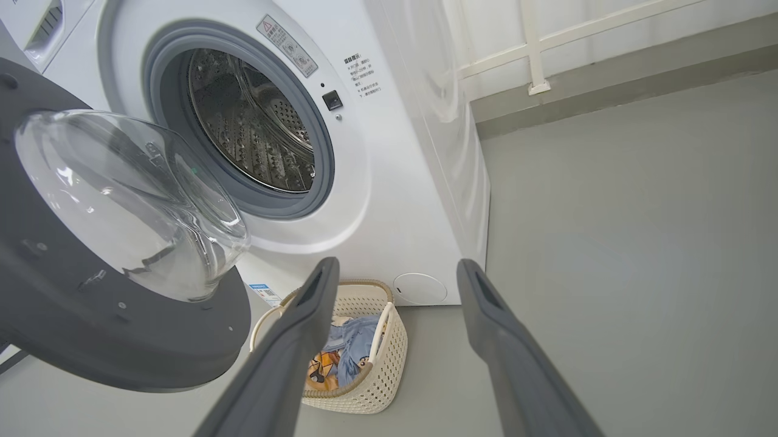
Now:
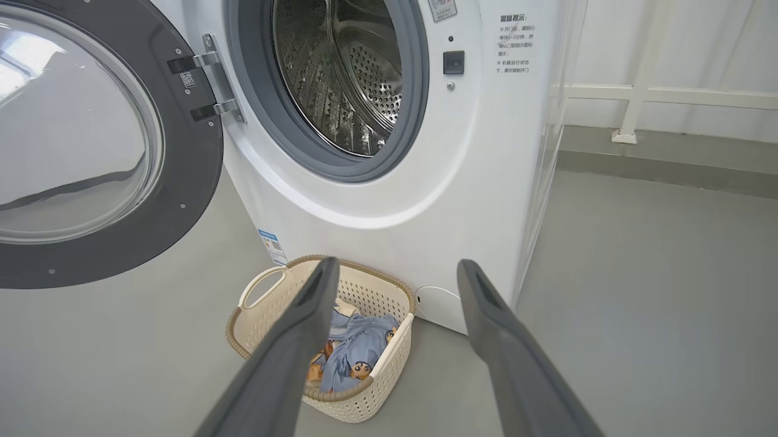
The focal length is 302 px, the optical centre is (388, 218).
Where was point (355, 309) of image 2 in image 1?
[346, 318]
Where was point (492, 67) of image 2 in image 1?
[356, 95]
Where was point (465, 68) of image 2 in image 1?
[342, 101]
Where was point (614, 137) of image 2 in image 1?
[530, 91]
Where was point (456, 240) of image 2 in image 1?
[401, 229]
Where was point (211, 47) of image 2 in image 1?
[156, 151]
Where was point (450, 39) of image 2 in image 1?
[322, 85]
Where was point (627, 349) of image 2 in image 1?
[585, 266]
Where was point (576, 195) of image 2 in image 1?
[516, 153]
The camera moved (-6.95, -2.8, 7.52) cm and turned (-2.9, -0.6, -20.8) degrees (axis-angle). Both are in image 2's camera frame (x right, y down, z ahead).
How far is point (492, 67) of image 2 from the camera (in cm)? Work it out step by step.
Match in image 1: (356, 95)
Lens distortion: small
Corrected for the turn = (356, 95) rotated by (2.9, 0.6, 20.8) degrees = (408, 74)
Disparity in x = 408 - 492 = -84 px
Pixels from centre = 408 - 388 = 20 px
Depth = (focal length * move right - pixels from centre * move ahead) / disparity = (302 * (-6.95) - 20 * 7.52) / (-84) = (-2098.9 - 150.4) / (-84) = -2249.3 / (-84) = 26.8 cm
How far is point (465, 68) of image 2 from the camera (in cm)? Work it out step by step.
Match in image 1: (342, 101)
Lens distortion: small
Corrected for the turn = (342, 101) rotated by (2.9, 0.6, 20.8) degrees = (392, 75)
Disparity in x = 392 - 465 = -73 px
Pixels from centre = 392 - 388 = 4 px
Depth = (focal length * move right - pixels from centre * move ahead) / disparity = (302 * (-6.95) - 4 * 7.52) / (-73) = (-2098.9 - 30.08) / (-73) = -2128.98 / (-73) = 29.2 cm
